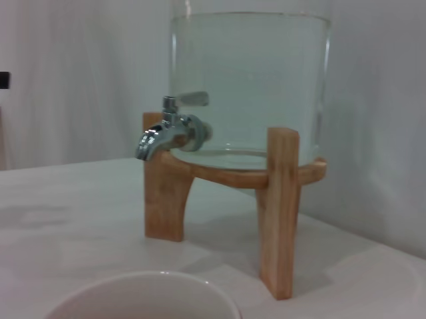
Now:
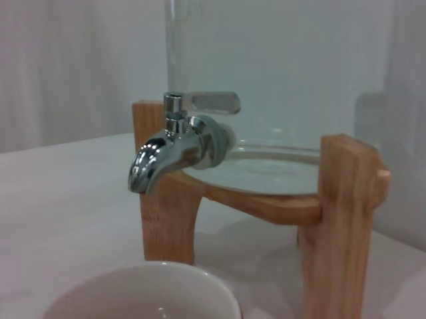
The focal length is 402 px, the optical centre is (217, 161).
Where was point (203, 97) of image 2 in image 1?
[187, 96]
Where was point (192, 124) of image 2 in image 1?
[182, 120]
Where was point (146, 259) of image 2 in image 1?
[145, 236]
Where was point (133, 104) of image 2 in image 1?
[143, 113]
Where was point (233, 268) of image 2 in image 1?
[214, 244]
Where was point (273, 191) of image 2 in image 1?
[236, 166]
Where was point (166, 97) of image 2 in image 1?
[164, 98]
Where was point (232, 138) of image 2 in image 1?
[210, 132]
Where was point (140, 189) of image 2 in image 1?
[143, 156]
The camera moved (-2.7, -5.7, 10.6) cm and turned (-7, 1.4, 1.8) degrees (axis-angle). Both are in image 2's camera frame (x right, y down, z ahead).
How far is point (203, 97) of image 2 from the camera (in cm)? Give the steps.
Same point in image 1: (187, 96)
Lens distortion: small
Corrected for the turn = (187, 96) rotated by (7, -1.4, -1.8) degrees = (173, 45)
Parallax in y = 45 − 97 = -52 px
Pixels from centre = 45 − 161 = -116 px
Depth = (focal length × move down − pixels from centre × move ahead) ÷ parallax = (402 × (-5.7) − (-116) × 10.6) ÷ (-52) = (-2291.4 − (-1229.6)) ÷ (-52) = -1061.8 ÷ (-52) = 20.4 cm
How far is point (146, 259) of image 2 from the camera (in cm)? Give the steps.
Same point in image 1: (145, 236)
Lens distortion: small
Corrected for the turn = (145, 236) rotated by (7, -1.4, -1.8) degrees = (138, 189)
Parallax in y = 189 − 259 = -70 px
Pixels from centre = 189 − 161 = 28 px
Depth = (focal length × move down − pixels from centre × move ahead) ÷ parallax = (402 × (-5.7) − 28 × 10.6) ÷ (-70) = (-2291.4 − 296.8) ÷ (-70) = -2588.2 ÷ (-70) = 37.0 cm
